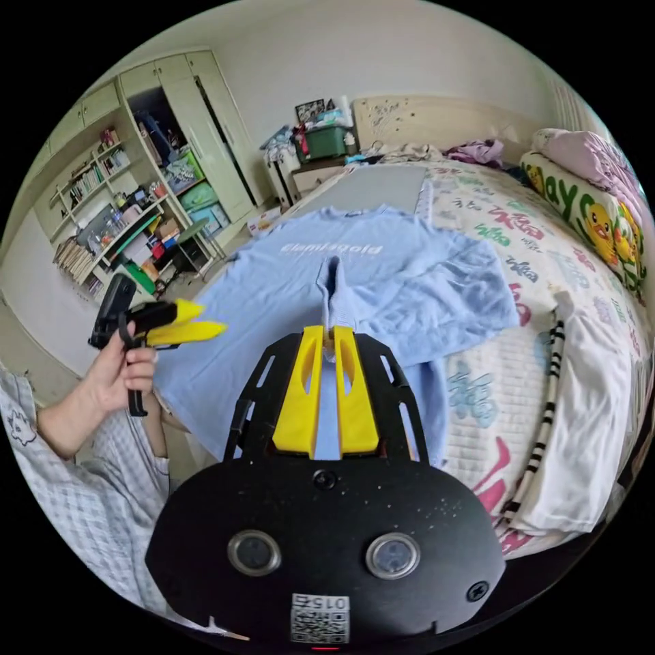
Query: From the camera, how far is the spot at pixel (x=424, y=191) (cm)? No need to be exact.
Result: 62 cm
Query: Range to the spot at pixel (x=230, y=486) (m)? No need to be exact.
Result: 0.04 m
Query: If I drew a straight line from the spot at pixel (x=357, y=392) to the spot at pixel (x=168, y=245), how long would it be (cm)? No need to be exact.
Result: 247 cm
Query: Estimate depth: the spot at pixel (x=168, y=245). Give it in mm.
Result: 1508 mm
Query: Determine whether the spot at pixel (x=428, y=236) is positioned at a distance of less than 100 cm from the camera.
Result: yes
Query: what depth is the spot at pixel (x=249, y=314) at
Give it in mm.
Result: 386 mm
